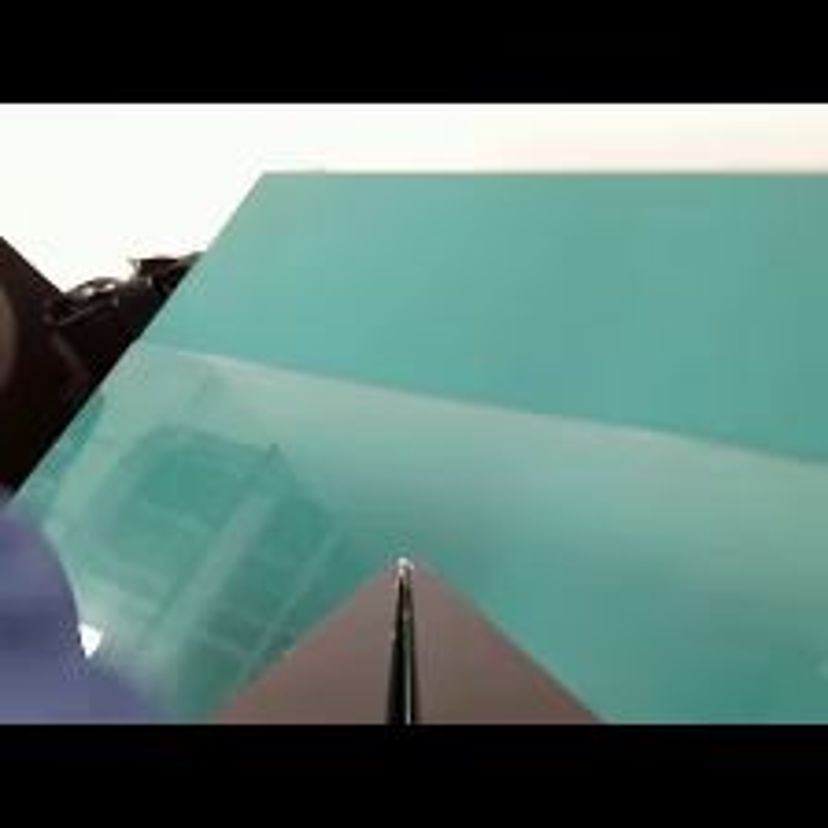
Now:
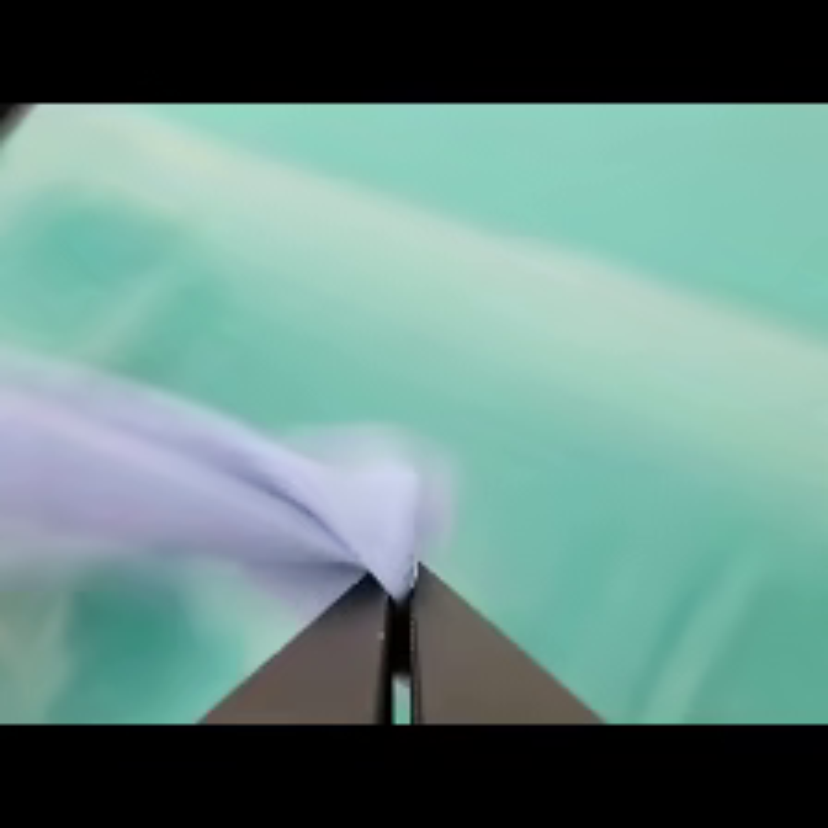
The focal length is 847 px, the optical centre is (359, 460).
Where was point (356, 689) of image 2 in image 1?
on the gripper
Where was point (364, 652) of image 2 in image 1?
on the gripper
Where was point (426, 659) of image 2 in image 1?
on the gripper
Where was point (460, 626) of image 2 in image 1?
on the gripper
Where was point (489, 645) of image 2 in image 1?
on the gripper
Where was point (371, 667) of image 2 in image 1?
on the gripper
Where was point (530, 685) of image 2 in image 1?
on the gripper
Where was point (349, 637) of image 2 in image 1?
on the gripper
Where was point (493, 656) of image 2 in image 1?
on the gripper
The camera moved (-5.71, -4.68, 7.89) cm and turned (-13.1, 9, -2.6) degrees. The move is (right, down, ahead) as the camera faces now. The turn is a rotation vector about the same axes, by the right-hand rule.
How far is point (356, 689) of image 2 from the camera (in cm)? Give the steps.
Match in image 1: it moves with the camera, so can't triangulate
Estimated depth ≈ 11.3 cm
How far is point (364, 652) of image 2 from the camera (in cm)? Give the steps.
Match in image 1: it moves with the camera, so can't triangulate
Estimated depth ≈ 12.4 cm
